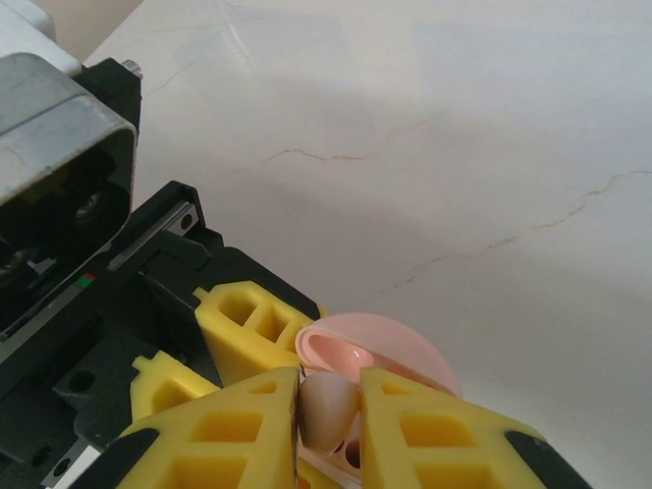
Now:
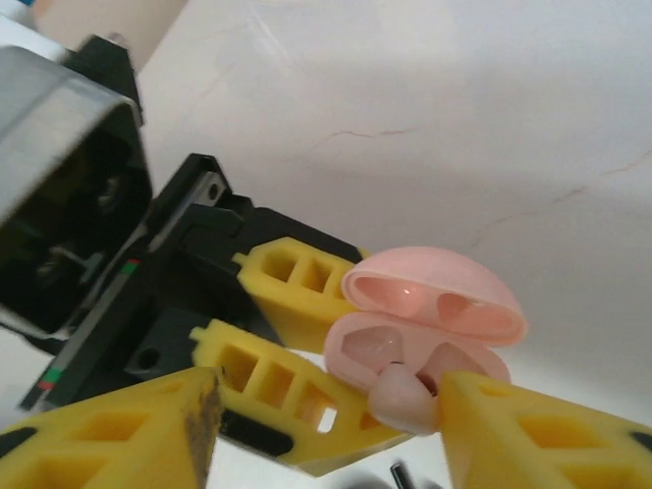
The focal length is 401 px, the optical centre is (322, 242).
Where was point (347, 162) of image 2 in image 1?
[296, 180]
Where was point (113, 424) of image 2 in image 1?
on the gripper
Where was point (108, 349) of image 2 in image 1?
moved
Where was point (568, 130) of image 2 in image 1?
[507, 181]
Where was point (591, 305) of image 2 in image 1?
[509, 353]
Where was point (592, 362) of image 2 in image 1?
[504, 409]
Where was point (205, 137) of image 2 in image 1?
[153, 132]
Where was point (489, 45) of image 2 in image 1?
[445, 88]
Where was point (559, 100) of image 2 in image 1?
[502, 151]
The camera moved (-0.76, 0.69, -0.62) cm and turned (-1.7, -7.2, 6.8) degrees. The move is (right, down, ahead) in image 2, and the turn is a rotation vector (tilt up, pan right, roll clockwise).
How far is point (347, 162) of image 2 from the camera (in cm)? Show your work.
Same point in image 1: (296, 180)
Lens distortion: small
Without the rotation = (296, 180) rotated by (1.7, 7.2, -6.8) degrees = (338, 168)
Parallax in x = 338 - 347 = -9 px, too small to triangulate
Depth by eye: about 32.2 cm
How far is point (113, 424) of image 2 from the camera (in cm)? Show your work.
Same point in image 1: it moves with the camera, so can't triangulate
Depth by eye: about 7.1 cm
